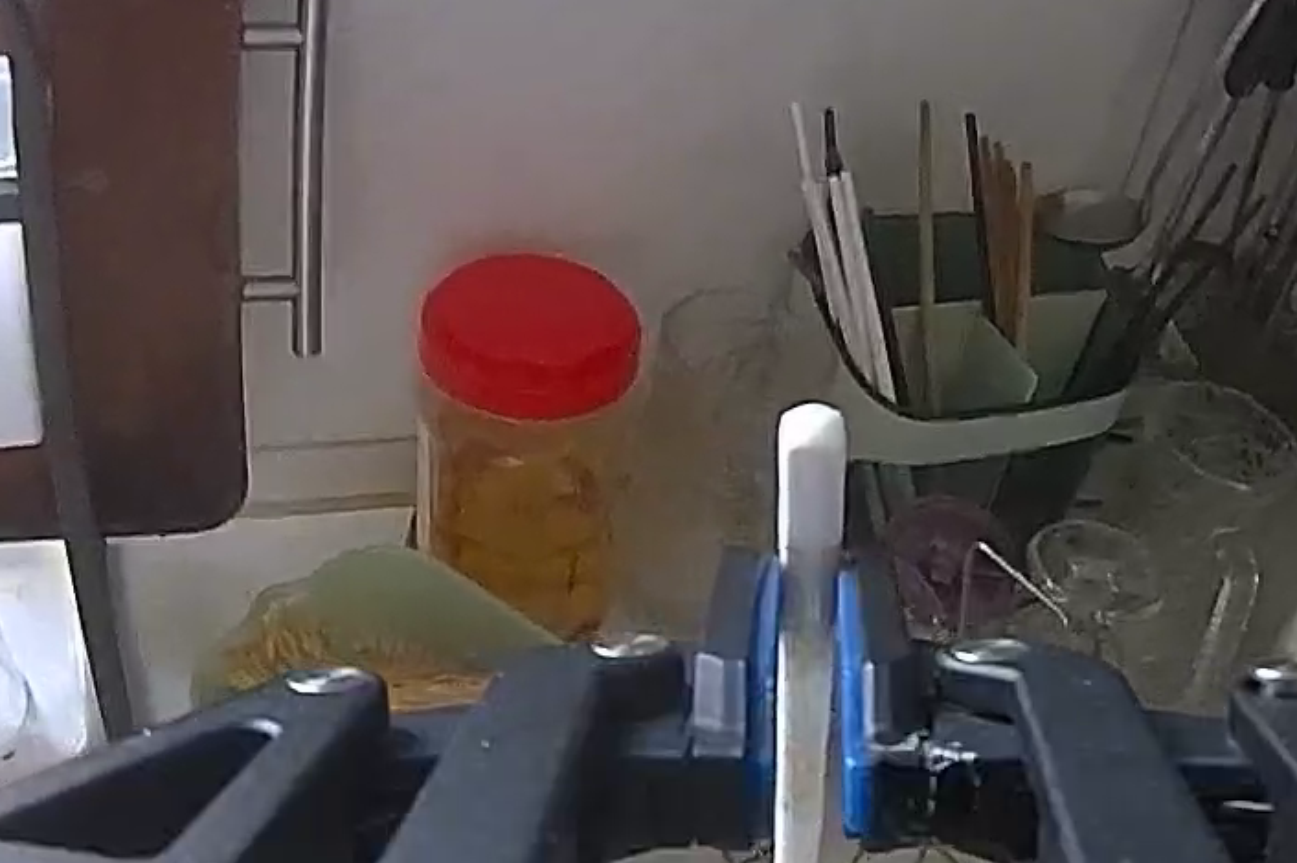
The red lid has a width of 0.089m.
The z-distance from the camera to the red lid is 0.541m.
